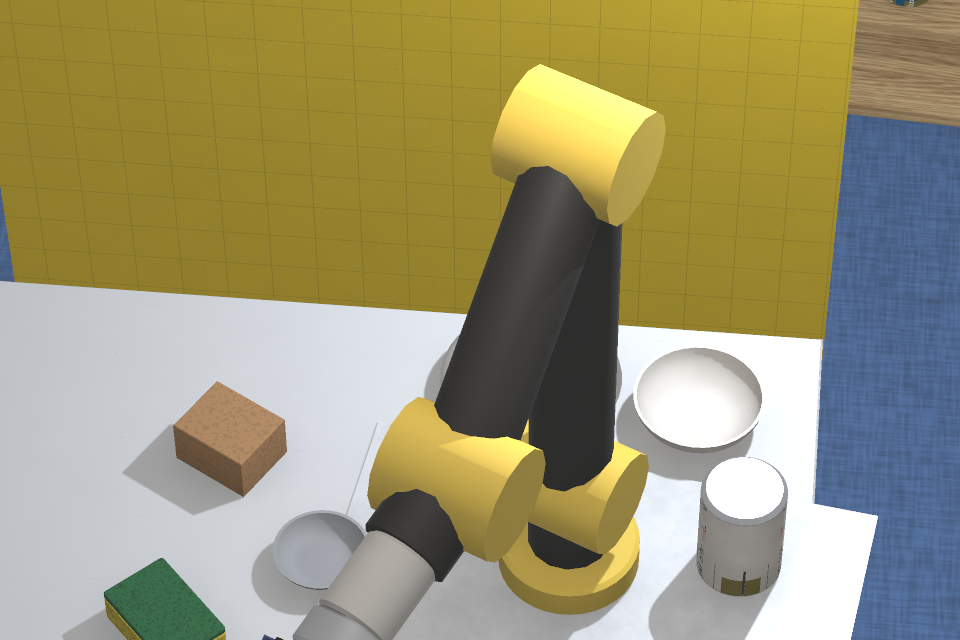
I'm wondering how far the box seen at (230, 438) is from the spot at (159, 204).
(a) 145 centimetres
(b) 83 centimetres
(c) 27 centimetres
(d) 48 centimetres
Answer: (d) 48 centimetres
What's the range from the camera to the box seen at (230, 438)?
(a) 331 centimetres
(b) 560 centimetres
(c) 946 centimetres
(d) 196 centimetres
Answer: (a) 331 centimetres
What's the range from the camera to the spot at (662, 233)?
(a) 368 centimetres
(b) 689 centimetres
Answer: (a) 368 centimetres
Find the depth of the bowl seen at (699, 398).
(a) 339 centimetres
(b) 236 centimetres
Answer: (a) 339 centimetres
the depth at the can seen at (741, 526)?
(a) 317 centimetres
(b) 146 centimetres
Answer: (a) 317 centimetres
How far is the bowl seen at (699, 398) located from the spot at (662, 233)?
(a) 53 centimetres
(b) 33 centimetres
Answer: (b) 33 centimetres
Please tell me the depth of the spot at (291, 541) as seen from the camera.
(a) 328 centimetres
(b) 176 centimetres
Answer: (a) 328 centimetres
